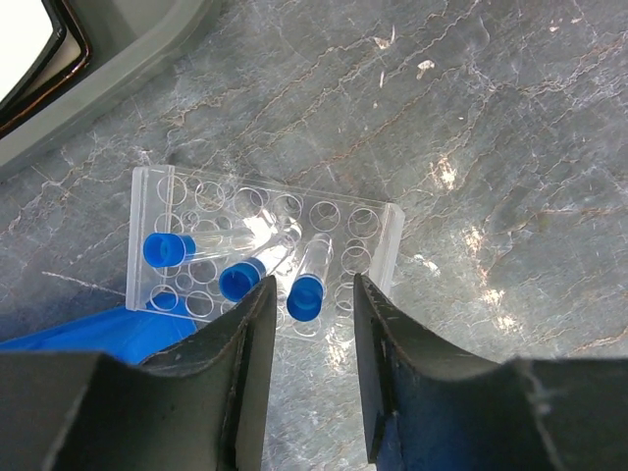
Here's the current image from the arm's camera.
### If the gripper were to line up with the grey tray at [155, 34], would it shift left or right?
In the photo, the grey tray is found to the left of the gripper.

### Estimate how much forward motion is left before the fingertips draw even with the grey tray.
Looking down the gripper's axis, the fingertips are behind the grey tray by 0.069 m.

